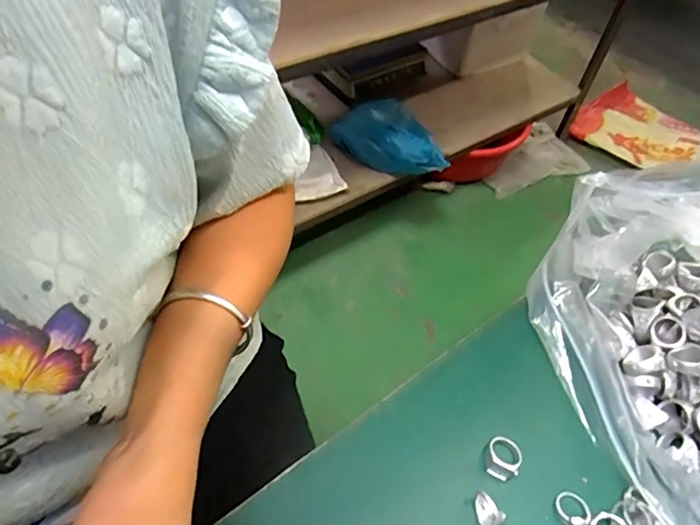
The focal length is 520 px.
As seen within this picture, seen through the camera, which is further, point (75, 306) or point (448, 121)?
point (448, 121)

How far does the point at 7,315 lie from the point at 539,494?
1.012 ft

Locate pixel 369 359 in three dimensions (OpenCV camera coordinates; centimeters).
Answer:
(4.4, 21.5, 116.2)

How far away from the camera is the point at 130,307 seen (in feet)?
0.755

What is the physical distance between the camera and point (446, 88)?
155.0cm

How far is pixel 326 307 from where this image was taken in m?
1.228

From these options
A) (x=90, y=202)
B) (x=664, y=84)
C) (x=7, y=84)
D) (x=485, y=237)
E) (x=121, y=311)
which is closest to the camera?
(x=7, y=84)

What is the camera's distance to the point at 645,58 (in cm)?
189.1

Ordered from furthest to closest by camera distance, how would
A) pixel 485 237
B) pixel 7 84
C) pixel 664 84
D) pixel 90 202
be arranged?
pixel 664 84, pixel 485 237, pixel 90 202, pixel 7 84

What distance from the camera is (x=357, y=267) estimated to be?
1.335 m

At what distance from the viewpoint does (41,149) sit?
18.6 centimetres

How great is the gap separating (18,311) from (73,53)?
0.309 feet

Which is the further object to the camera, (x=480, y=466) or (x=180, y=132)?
(x=480, y=466)

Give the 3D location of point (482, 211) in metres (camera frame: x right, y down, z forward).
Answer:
(0.379, -0.146, 1.491)

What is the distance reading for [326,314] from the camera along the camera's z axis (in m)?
1.218

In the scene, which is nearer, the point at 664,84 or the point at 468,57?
the point at 468,57

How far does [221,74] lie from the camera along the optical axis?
23.7cm

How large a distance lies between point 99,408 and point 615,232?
0.327 m

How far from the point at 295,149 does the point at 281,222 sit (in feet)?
0.169

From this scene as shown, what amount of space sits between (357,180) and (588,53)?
1290 mm

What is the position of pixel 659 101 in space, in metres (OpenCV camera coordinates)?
(1.104, -0.575, 1.867)

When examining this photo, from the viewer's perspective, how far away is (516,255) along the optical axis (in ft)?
4.474

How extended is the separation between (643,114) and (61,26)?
195.7 centimetres
